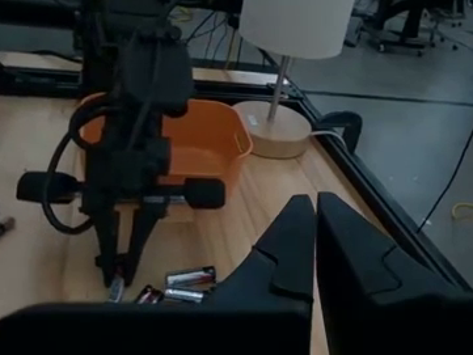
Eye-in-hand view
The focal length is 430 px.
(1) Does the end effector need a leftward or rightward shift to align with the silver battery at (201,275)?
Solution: left
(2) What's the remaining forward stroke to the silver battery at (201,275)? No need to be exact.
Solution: roughly 25 centimeters
